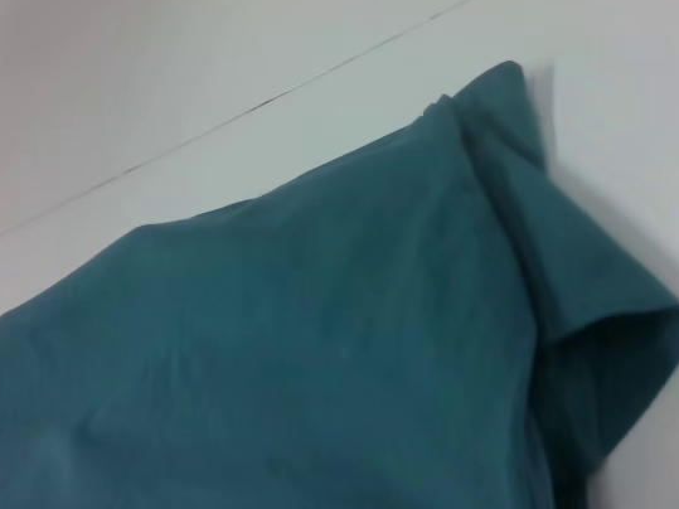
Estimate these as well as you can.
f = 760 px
Q1. Guess how far the sleeve at pixel (x=621, y=347) is from the lens.
A1. About 22.4 cm

Q2. In terms of depth, which comes first from the camera: pixel (x=644, y=136) or pixel (x=198, y=34)?
A2. Pixel (x=644, y=136)

Q3. From the viewpoint of this shot, is pixel (x=520, y=441) under 50 cm away?
A3. Yes

Q4. As seen in the photo, which lies farther from the camera: pixel (x=179, y=171) or pixel (x=24, y=190)?
A4. Pixel (x=24, y=190)

Q5. How far apart are the sleeve at pixel (x=621, y=347) and pixel (x=568, y=451) in real space, point to point?
A5. About 3.4 cm

